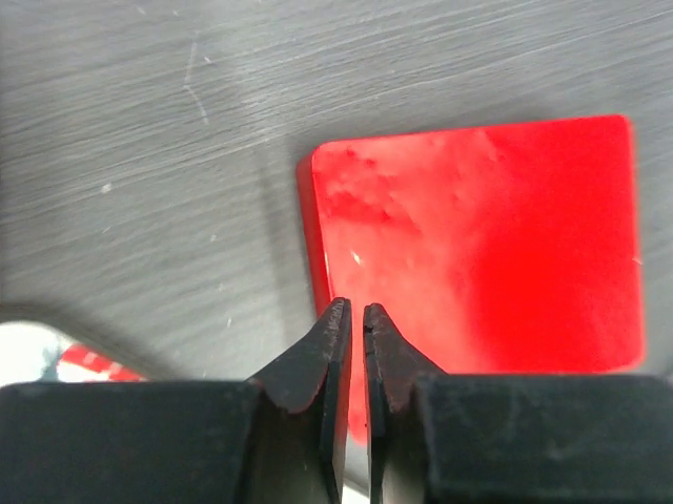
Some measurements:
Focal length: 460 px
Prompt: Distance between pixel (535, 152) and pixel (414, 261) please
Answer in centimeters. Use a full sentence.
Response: The distance separating pixel (535, 152) and pixel (414, 261) is roughly 12 cm.

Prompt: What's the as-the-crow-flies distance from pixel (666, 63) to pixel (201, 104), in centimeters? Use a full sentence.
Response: The distance separating pixel (666, 63) and pixel (201, 104) is roughly 42 cm.

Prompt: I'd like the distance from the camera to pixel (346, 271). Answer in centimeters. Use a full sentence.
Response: Seen from the camera, pixel (346, 271) lies at a depth of 29 cm.

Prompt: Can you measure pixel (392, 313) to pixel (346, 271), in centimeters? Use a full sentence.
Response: In the real scene, pixel (392, 313) and pixel (346, 271) are separated by 4 cm, point to point.

